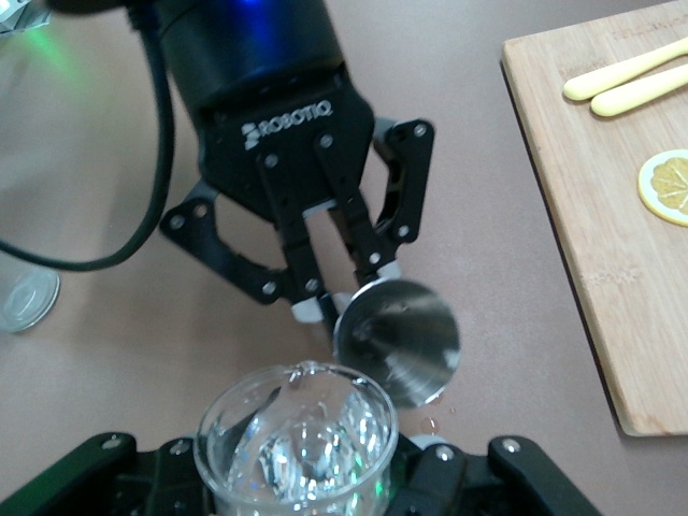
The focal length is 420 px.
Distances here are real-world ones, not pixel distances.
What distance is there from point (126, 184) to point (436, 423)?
15.05 inches

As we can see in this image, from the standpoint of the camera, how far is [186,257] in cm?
37.2

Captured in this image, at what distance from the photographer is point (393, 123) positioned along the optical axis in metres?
0.18

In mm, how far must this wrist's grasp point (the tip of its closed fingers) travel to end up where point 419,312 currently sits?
58

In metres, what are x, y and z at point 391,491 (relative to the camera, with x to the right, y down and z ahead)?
(0.010, 0.053, 0.094)

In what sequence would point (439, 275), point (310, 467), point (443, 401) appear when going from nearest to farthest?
1. point (310, 467)
2. point (443, 401)
3. point (439, 275)

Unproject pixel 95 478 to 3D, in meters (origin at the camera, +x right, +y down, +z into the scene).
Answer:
(-0.057, 0.049, 0.093)

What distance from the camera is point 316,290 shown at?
180mm

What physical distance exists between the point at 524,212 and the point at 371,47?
9.84 inches

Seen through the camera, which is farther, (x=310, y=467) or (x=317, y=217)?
(x=317, y=217)

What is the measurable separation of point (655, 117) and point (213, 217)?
32.2 cm

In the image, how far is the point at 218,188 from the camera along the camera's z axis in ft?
0.54

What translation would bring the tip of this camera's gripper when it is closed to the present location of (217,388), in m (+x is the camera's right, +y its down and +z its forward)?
(-0.086, 0.037, 0.146)

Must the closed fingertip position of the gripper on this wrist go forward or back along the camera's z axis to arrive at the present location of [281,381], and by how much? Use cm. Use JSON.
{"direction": "back", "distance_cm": 3.4}

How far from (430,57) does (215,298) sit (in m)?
0.31

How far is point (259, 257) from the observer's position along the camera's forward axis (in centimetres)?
35.4

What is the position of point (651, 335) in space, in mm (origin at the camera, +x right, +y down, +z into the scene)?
(179, 45, 241)

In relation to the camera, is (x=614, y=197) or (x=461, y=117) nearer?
(x=614, y=197)

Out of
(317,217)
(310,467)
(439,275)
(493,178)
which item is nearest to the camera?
(310,467)

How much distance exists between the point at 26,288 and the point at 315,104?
0.38m

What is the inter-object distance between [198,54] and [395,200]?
97 millimetres

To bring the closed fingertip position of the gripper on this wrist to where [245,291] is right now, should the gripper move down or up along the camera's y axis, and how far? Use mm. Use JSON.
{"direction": "up", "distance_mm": 46}

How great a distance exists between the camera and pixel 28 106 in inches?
21.62

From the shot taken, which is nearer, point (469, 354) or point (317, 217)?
point (469, 354)

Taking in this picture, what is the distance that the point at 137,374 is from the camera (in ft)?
1.09

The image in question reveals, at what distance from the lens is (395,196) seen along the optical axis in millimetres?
188

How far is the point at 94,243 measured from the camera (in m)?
0.41
